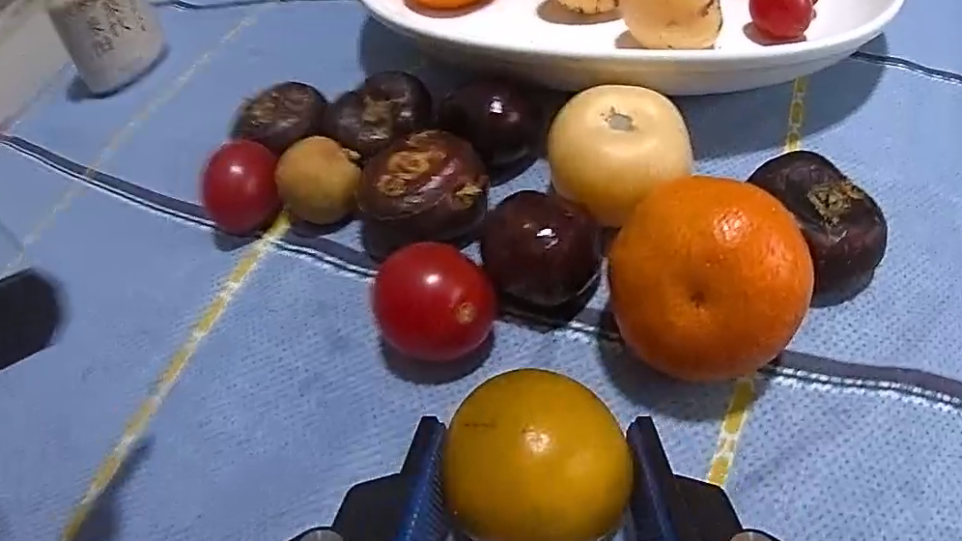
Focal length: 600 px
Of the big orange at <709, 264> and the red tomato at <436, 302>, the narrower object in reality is the red tomato.
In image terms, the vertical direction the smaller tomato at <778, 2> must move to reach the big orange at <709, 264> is down.
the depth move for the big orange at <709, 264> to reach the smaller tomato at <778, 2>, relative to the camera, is farther
